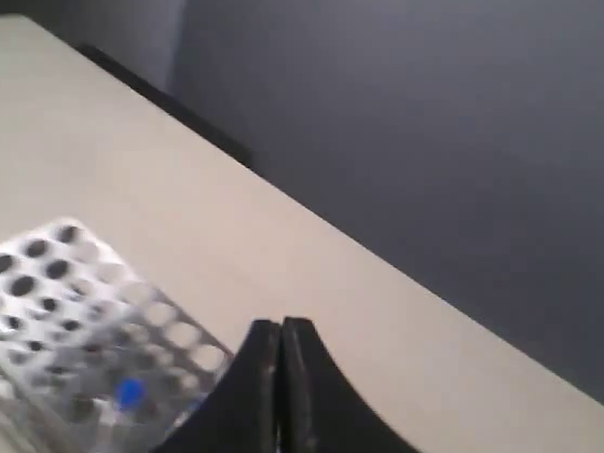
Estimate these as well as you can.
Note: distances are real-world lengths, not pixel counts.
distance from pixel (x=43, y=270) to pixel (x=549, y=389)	51.4 centimetres
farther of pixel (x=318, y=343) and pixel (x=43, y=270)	pixel (x=43, y=270)
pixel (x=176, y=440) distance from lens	7.1 centimetres
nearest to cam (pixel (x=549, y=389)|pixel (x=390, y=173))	pixel (x=549, y=389)
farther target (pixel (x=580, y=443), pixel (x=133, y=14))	pixel (x=133, y=14)
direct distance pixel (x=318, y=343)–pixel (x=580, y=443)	54.8 centimetres
